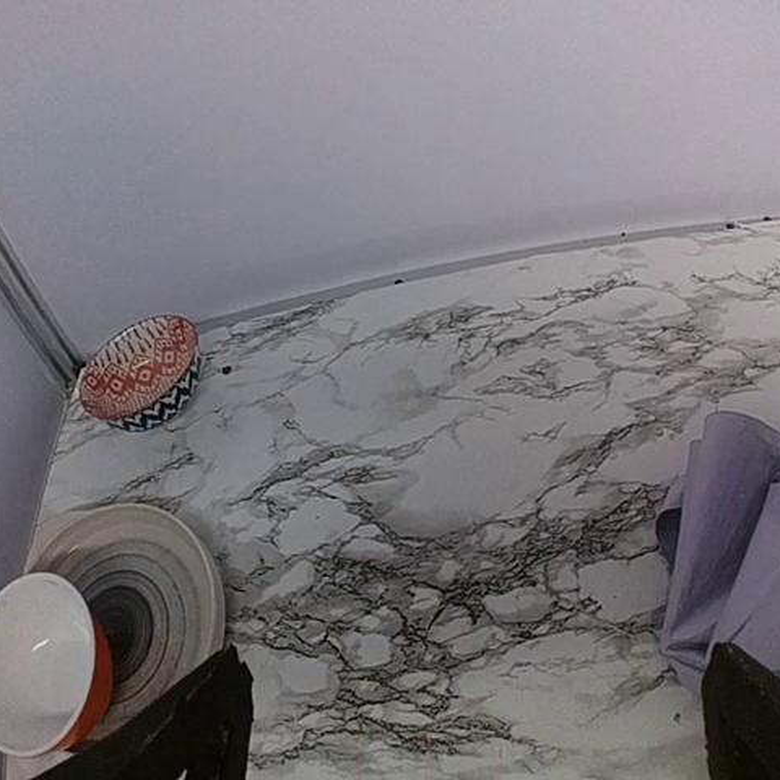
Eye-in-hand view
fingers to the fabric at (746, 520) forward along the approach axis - 17 centimetres
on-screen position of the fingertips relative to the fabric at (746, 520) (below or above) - below
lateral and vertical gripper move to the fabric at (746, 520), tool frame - 16 centimetres to the right, 10 centimetres down
